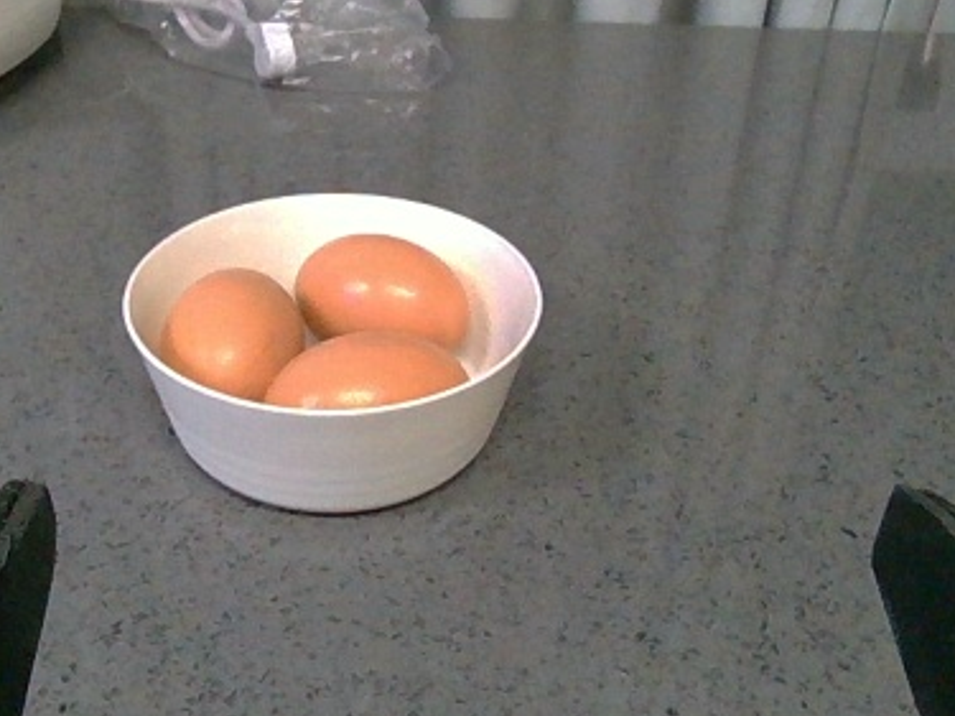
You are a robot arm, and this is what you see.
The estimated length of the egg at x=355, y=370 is 4.9 cm.
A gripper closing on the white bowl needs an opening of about 10.9 cm.
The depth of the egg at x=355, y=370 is 26.2 cm.
